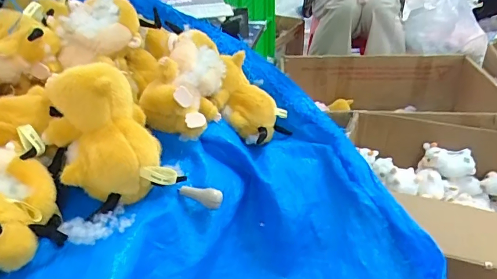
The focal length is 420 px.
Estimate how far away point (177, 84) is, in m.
0.504
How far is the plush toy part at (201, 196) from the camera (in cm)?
45.7
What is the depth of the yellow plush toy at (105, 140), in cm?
42.8
